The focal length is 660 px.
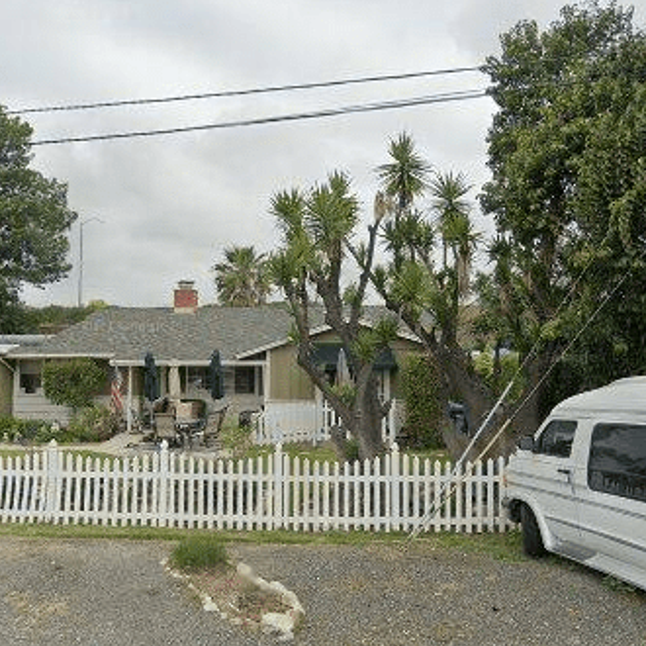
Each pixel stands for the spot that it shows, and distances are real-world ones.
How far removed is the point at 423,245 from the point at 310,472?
377 centimetres

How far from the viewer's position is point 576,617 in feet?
18.3

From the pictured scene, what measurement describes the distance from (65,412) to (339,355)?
353 inches

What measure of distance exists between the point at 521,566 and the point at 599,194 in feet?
15.0

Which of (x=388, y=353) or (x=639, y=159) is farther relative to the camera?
(x=388, y=353)

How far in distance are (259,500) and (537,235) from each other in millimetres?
5456

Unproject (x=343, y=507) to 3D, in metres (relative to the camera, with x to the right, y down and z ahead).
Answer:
(0.27, 2.48, 8.62)

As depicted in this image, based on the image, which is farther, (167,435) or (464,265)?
(167,435)

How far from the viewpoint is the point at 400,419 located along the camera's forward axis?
57.2 feet

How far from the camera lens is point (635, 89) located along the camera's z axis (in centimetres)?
842

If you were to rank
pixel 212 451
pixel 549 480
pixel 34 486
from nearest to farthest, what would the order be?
pixel 549 480, pixel 34 486, pixel 212 451

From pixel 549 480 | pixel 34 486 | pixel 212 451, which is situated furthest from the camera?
pixel 212 451

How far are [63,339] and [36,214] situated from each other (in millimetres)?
18378

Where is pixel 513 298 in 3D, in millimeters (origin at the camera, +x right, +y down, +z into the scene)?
(2829, -336, 9826)

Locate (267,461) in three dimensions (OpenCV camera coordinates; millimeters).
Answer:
(-771, 1924, 8967)

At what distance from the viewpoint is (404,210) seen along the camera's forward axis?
33.4 ft

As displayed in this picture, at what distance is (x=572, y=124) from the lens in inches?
349

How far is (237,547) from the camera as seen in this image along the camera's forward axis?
781 centimetres

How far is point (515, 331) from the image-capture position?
9771 millimetres

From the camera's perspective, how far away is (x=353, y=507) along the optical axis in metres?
8.64

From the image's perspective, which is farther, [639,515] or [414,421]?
[414,421]

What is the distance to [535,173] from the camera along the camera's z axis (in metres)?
9.32

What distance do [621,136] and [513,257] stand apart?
2218 mm
